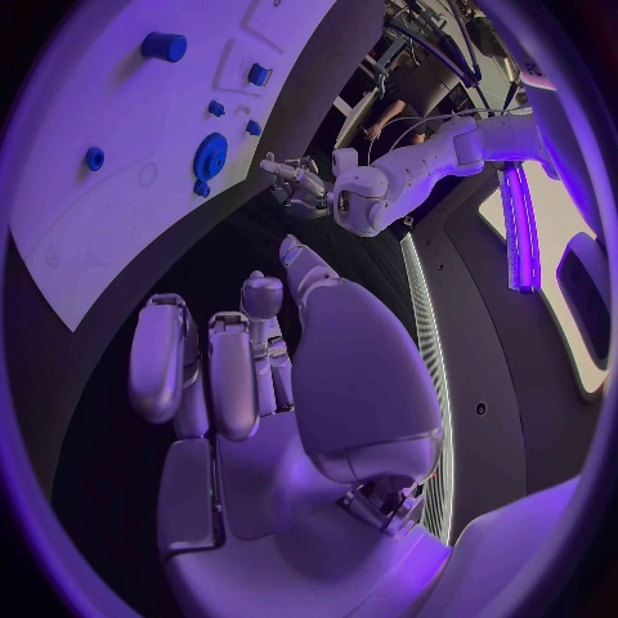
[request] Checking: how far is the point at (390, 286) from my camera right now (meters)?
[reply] Its depth is about 1.576 m.
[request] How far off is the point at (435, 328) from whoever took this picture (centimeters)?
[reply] Around 142.1 cm.
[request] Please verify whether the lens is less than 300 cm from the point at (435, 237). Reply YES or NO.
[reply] YES
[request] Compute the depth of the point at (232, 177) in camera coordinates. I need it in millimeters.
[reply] It's about 292 mm away.
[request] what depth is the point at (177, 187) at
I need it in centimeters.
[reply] About 17.2 cm.
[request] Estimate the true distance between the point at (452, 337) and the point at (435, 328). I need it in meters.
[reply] Just about 0.211 m.
